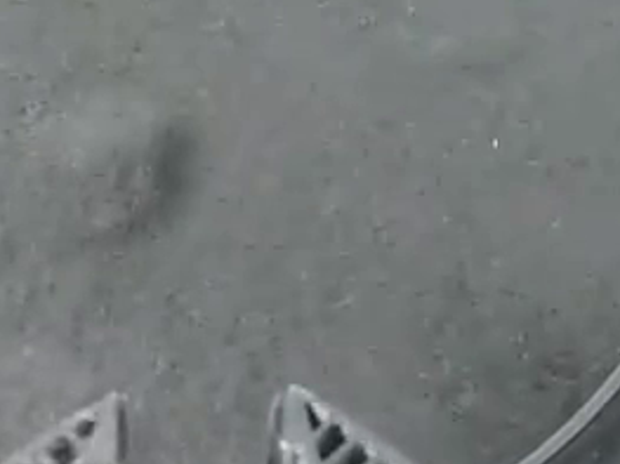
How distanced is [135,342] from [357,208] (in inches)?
2.04

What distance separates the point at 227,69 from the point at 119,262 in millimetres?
50

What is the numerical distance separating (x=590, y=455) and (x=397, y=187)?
0.211ft

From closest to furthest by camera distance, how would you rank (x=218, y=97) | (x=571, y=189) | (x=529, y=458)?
(x=529, y=458) < (x=571, y=189) < (x=218, y=97)

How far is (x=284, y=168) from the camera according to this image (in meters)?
0.223

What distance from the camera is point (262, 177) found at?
0.223 metres

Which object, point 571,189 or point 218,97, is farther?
point 218,97

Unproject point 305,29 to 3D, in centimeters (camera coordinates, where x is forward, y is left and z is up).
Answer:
(23.9, 0.1, 4.4)

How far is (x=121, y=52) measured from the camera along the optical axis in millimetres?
243

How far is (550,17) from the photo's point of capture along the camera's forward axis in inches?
9.07

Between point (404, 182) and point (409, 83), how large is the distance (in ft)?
0.078

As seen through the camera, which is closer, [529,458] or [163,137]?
[529,458]

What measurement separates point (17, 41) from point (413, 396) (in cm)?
12.6

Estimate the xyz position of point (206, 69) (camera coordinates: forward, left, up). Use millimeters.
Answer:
(238, 23, 36)

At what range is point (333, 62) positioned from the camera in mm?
234

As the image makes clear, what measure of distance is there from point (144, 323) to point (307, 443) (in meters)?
0.096

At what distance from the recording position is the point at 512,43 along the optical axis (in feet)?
0.750

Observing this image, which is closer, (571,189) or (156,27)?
(571,189)

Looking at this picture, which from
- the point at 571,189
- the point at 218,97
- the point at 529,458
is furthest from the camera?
the point at 218,97

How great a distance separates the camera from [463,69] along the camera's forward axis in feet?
0.747

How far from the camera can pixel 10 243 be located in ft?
0.735

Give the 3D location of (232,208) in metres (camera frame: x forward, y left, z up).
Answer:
(0.220, 0.016, 0.005)

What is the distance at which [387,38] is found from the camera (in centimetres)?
23.4
